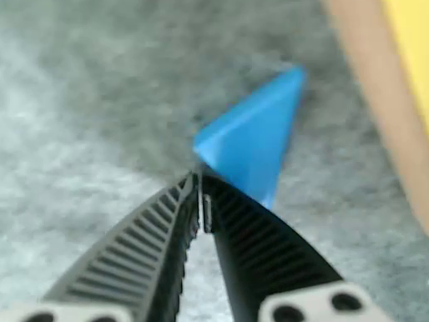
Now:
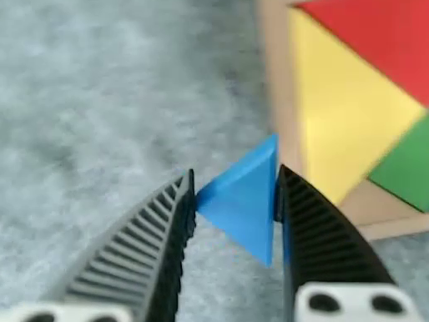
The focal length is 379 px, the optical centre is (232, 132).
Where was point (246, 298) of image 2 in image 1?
hidden
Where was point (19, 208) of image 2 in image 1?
hidden
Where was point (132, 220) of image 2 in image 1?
on the gripper
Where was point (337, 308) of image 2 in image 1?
on the gripper
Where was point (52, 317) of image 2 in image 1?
on the gripper
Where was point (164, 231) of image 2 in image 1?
on the gripper
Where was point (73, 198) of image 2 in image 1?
hidden
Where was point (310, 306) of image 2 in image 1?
on the gripper
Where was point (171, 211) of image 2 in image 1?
on the gripper
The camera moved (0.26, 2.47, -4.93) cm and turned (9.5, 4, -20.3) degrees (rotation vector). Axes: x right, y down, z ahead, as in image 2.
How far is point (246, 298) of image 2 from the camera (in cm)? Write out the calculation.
Match in image 1: hidden, so can't triangulate
Estimated depth ≈ 20.6 cm
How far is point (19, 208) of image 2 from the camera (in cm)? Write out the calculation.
Match in image 1: hidden, so can't triangulate
Estimated depth ≈ 18.4 cm
